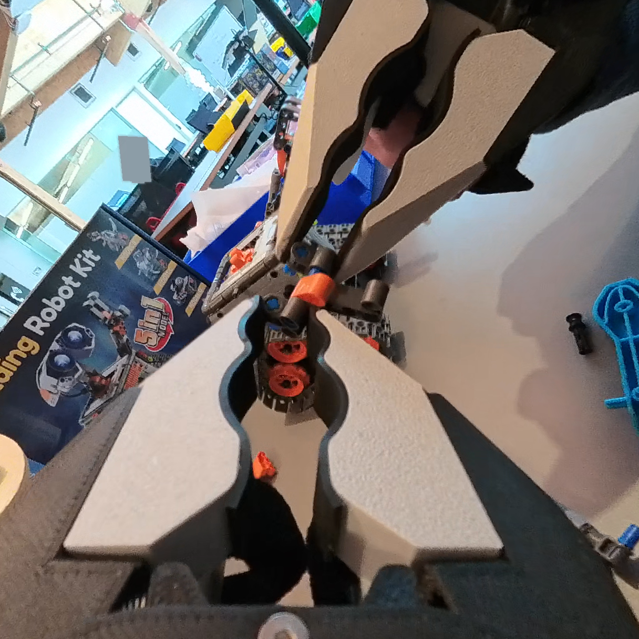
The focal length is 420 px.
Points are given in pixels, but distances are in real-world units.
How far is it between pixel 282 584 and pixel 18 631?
22.1cm

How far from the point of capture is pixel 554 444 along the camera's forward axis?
0.209 metres

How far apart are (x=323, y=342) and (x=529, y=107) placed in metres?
0.103

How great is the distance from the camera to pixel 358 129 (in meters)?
0.146

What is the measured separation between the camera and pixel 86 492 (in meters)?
0.066

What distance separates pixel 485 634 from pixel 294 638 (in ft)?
0.074

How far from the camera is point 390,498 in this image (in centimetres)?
6.9

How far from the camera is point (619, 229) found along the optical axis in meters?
0.264

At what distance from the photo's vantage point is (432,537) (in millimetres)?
64

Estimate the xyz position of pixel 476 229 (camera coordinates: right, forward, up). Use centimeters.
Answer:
(12.4, 35.7, 7.0)

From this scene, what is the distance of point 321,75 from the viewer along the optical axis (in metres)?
0.147

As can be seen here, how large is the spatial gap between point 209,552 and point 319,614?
0.081 feet

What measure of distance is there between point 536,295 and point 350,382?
220 mm

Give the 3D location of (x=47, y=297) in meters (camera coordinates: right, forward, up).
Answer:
(-0.265, 0.393, 0.020)

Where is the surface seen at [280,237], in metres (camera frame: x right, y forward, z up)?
(-0.014, 0.149, 0.027)

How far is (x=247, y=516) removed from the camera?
0.729ft

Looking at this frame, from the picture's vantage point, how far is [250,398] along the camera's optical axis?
105 millimetres
